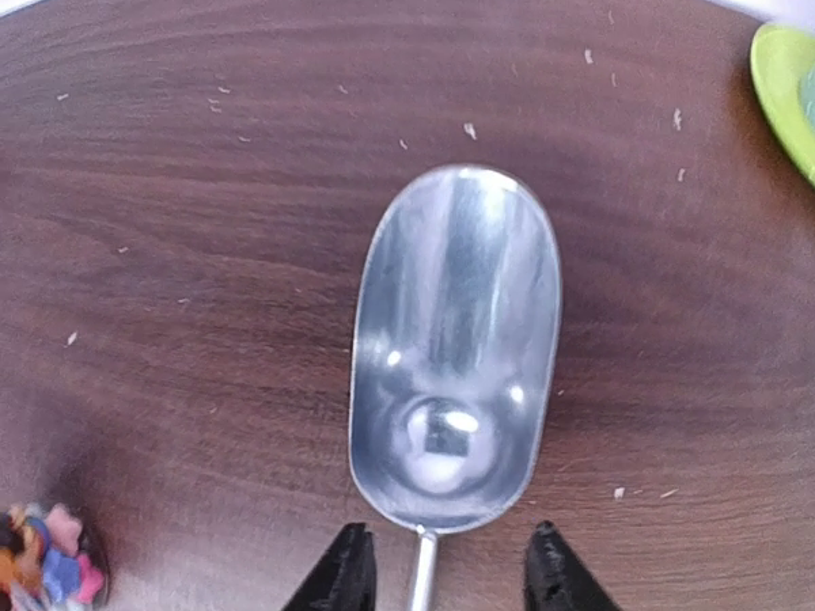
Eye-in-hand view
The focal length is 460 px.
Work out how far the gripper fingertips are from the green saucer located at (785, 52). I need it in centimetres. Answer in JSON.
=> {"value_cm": 34}
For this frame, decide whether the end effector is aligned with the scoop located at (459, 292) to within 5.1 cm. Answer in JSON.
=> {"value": true}
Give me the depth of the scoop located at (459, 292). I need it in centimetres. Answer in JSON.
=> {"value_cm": 13}
